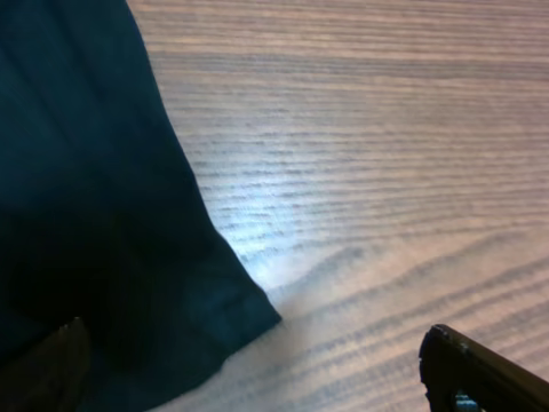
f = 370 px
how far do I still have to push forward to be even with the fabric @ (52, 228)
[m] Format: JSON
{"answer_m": 0.051}

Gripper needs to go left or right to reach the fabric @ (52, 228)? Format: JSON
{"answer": "left"}

